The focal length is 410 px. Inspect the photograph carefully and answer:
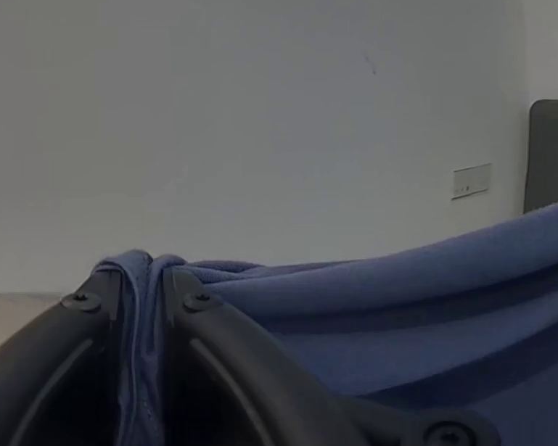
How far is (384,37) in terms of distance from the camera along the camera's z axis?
3.700ft

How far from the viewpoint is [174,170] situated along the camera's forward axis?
1087 millimetres

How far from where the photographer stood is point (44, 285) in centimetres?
111.0

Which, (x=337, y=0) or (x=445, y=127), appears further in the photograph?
(x=445, y=127)

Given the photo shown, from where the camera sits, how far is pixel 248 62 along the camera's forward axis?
3.426ft

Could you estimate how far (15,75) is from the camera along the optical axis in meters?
0.886

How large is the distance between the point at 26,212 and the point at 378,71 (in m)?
1.100

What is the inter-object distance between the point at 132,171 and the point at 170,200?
5.27 inches

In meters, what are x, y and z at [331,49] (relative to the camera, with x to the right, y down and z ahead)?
(0.167, -0.468, 1.095)

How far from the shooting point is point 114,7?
35.46 inches

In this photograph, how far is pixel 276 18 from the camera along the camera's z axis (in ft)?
3.367

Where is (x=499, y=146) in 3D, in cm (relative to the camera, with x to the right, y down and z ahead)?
(79.4, -20.6, 136.2)

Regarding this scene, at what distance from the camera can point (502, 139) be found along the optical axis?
1359mm

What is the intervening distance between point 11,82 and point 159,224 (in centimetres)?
57.9

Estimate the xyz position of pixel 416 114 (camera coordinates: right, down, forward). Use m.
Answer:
(0.434, -0.300, 1.230)

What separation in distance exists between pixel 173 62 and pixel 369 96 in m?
0.576

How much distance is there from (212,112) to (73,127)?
1.257 feet

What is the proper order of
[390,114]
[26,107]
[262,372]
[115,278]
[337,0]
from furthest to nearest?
1. [390,114]
2. [337,0]
3. [26,107]
4. [115,278]
5. [262,372]

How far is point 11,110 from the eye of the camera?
3.005 feet

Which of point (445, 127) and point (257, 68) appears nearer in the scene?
point (257, 68)

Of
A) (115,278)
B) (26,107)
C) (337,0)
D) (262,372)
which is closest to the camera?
(262,372)

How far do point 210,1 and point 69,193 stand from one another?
0.663 meters
